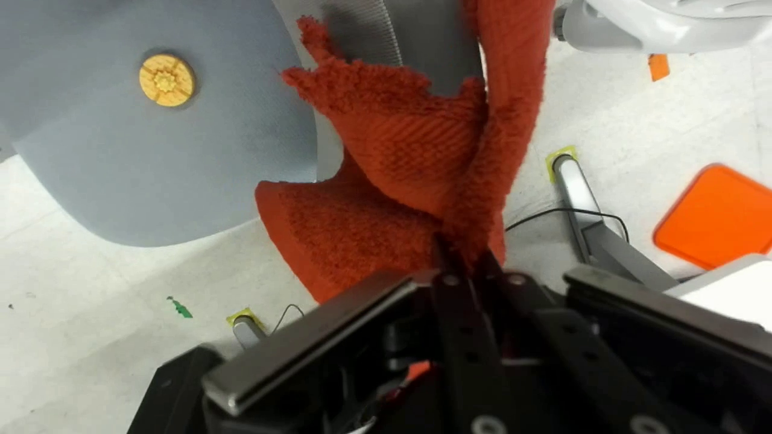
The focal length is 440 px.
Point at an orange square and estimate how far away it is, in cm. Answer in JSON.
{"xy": [718, 217], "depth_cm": 131.6}
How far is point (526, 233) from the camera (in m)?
1.28
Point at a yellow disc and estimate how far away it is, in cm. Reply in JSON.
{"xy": [167, 79], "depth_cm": 63.8}
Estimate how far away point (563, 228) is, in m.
1.28
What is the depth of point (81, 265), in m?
1.26
